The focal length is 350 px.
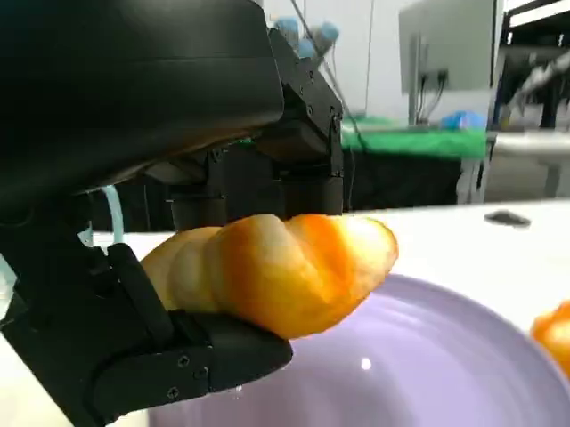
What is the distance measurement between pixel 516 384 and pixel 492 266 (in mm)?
196

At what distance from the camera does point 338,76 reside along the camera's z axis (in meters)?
2.06

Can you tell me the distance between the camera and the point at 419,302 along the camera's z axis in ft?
0.84

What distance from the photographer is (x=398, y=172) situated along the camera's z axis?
863mm

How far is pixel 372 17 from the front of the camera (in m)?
1.99

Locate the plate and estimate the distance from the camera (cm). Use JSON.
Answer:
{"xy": [419, 365], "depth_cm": 21.2}

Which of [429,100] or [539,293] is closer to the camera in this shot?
[539,293]

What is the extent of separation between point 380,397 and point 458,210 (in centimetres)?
45.2

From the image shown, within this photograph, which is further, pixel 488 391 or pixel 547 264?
pixel 547 264

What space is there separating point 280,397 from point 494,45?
4.582 feet

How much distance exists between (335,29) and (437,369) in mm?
1366

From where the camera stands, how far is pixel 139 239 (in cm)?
44.6

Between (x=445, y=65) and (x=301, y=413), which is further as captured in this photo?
(x=445, y=65)

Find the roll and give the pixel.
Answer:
(285, 268)

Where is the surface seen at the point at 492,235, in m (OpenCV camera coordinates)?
(0.261, 0.027, 0.449)

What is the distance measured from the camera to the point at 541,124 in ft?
8.55

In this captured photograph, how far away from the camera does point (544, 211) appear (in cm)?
55.5

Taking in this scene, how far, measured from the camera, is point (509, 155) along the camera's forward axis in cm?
93.9

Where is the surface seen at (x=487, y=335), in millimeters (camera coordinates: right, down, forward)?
(123, 76, 215)
